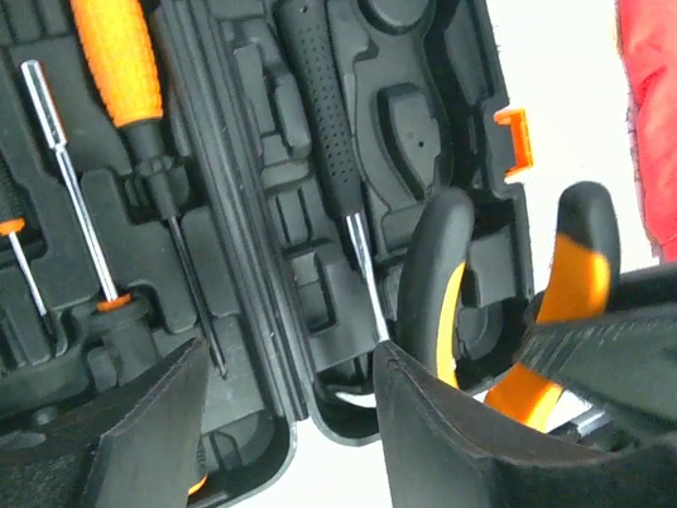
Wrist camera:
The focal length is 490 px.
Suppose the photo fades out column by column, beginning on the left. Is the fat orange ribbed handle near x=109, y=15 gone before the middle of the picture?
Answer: yes
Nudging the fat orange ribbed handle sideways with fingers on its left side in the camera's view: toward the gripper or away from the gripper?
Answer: toward the gripper
